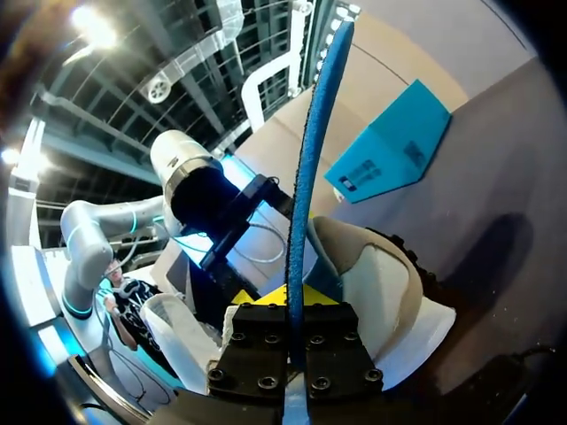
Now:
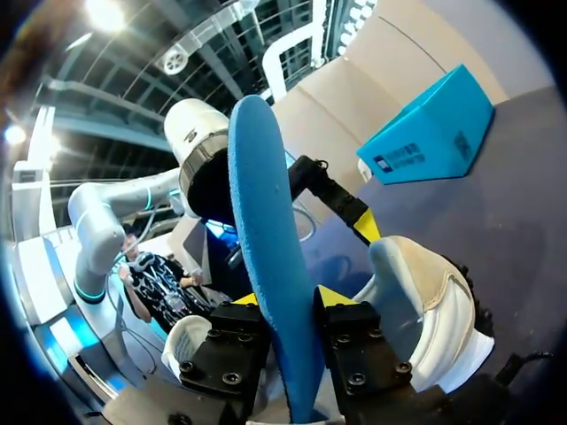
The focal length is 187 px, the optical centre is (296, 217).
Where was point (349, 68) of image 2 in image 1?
hidden
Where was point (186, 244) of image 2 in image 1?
[169, 276]
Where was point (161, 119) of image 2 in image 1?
[143, 148]
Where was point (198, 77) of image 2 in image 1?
[179, 107]
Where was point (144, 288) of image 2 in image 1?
[130, 314]
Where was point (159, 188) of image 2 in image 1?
[144, 213]
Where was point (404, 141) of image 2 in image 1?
[361, 158]
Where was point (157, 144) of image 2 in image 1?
[139, 174]
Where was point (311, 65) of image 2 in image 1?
[288, 94]
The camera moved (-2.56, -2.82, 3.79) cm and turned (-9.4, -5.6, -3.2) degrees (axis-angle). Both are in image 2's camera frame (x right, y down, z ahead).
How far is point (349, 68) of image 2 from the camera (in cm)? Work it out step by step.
Match in image 1: hidden, so can't triangulate
Estimated depth ~ 163.5 cm
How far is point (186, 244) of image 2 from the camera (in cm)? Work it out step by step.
Match in image 1: (169, 276)
Lens distortion: too large to triangulate
Estimated depth ~ 235.9 cm
